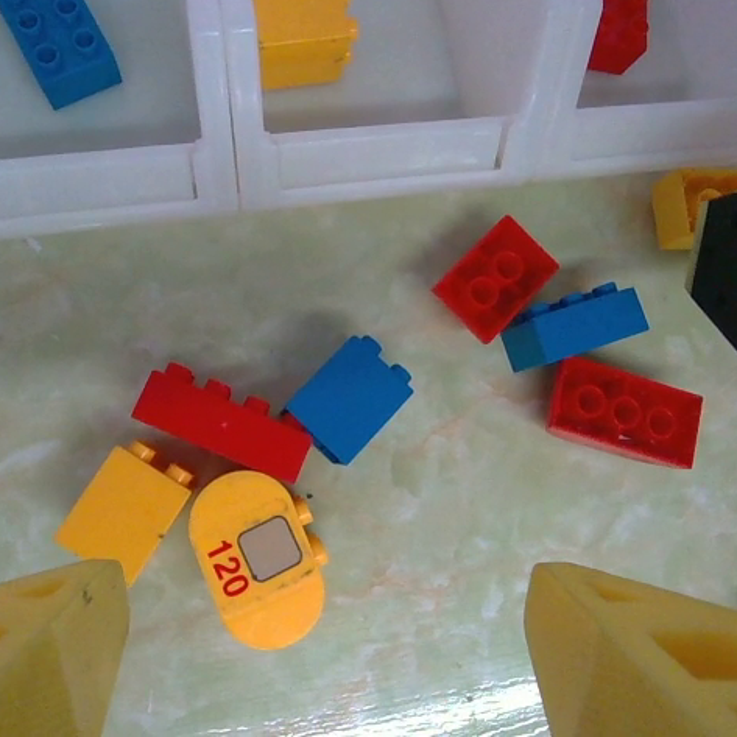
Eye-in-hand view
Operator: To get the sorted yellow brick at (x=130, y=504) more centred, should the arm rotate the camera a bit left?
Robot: yes
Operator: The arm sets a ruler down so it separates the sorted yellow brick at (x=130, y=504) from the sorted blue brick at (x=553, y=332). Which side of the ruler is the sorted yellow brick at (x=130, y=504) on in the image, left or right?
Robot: left
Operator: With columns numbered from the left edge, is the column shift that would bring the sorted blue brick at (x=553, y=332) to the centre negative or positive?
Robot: negative
